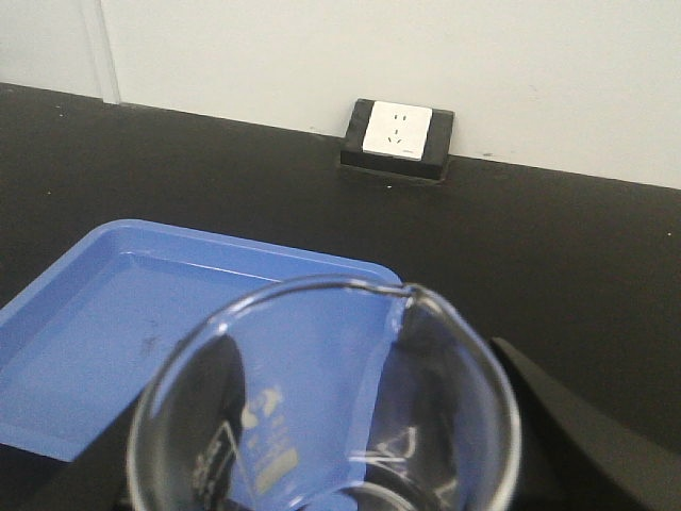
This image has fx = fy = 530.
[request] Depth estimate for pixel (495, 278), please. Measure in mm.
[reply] 560 mm.
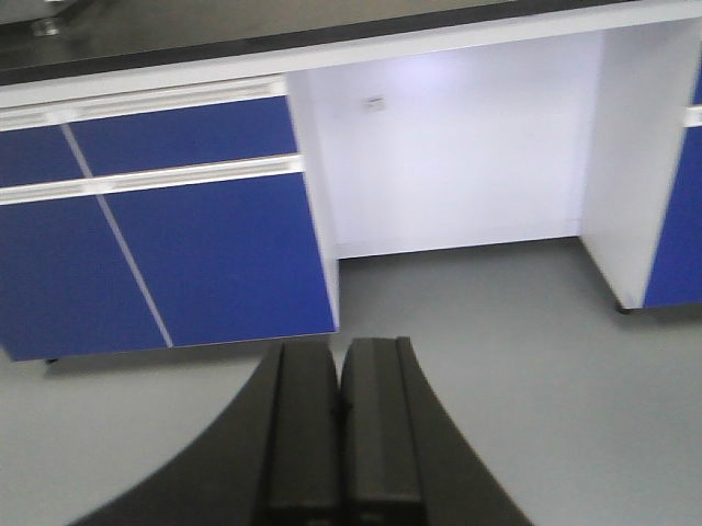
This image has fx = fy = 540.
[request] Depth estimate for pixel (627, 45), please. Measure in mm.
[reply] 1078 mm.
